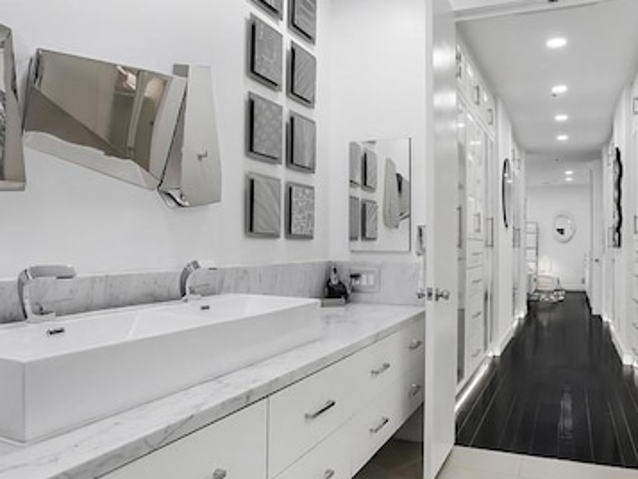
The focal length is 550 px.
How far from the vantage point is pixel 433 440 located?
2485 millimetres

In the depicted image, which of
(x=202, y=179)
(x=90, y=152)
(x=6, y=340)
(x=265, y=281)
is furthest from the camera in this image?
(x=265, y=281)

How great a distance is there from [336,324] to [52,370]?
1.46 meters

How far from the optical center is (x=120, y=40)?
6.33 feet

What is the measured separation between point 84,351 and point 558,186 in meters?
12.9

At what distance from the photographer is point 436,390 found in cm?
252

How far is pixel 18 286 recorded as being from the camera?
1469 mm

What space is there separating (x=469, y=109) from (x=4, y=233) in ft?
11.2

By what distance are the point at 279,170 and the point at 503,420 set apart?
2127 mm

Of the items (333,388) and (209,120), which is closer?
(333,388)

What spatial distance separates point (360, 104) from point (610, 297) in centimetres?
530

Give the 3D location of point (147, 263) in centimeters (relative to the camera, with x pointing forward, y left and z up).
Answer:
(201, 61, -9)

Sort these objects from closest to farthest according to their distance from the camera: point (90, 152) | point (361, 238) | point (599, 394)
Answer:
point (90, 152)
point (361, 238)
point (599, 394)

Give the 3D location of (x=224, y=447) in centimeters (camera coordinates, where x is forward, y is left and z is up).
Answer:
(126, 21, -47)

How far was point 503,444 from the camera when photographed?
10.1 ft

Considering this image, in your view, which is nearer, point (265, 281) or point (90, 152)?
point (90, 152)

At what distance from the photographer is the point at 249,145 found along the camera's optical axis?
8.44 feet

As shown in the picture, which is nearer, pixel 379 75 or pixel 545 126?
pixel 379 75

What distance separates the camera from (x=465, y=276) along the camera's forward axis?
3.97 meters

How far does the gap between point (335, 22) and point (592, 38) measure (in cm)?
204

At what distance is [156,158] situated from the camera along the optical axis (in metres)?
2.00

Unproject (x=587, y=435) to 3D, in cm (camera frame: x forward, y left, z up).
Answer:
(318, -160, -116)

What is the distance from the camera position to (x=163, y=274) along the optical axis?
204 cm
